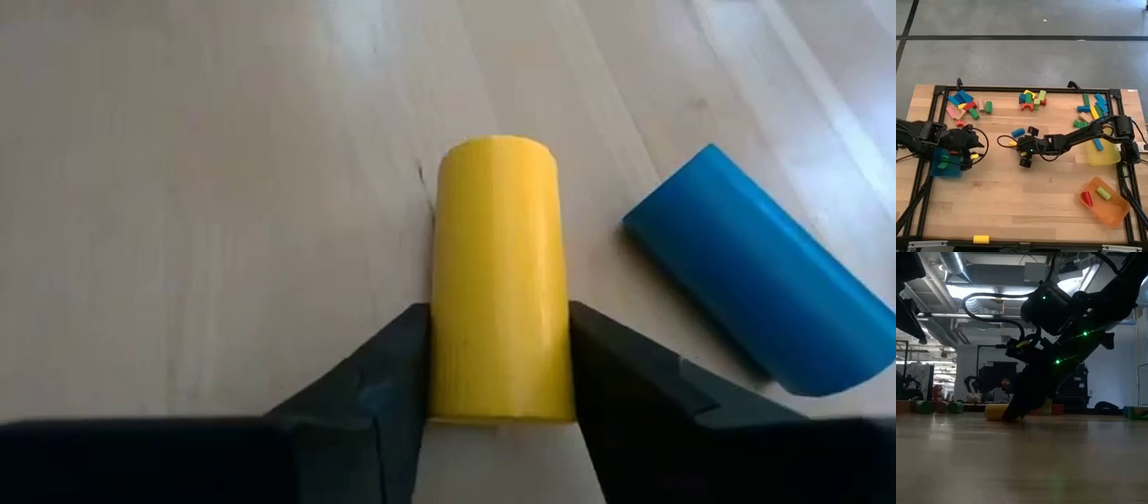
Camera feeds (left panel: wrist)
Operator: I need the length of the yellow cylinder @ (499, 267). Measure in cm.
Robot: 6.0 centimetres
Operator: The yellow cylinder @ (499, 267): how wide in cm?
Robot: 2.9 centimetres
Operator: Tell me how far into the scene the yellow cylinder @ (499, 267) sits, measured from the camera. Measure in cm.
Robot: 9.1 centimetres
